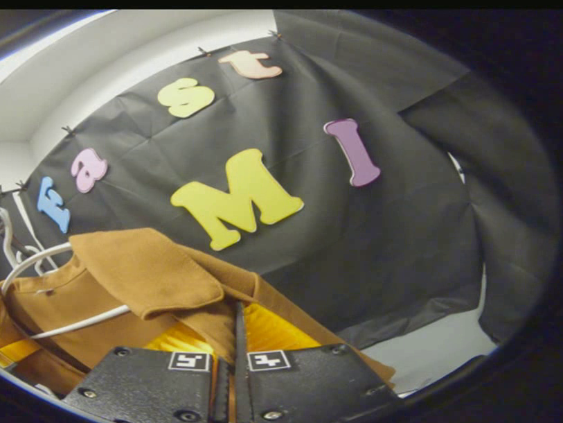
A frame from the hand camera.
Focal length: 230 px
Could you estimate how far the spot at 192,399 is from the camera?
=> 4.1 centimeters
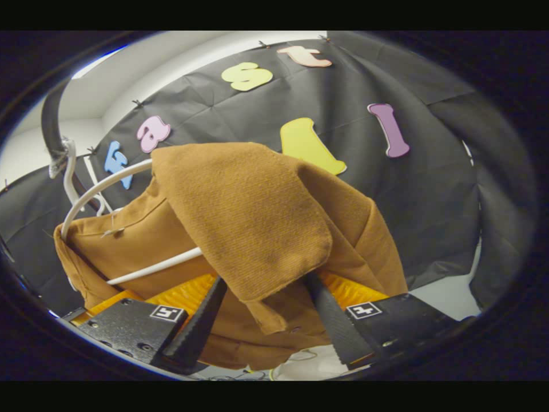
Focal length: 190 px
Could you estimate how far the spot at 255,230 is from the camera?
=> 10.5 centimeters
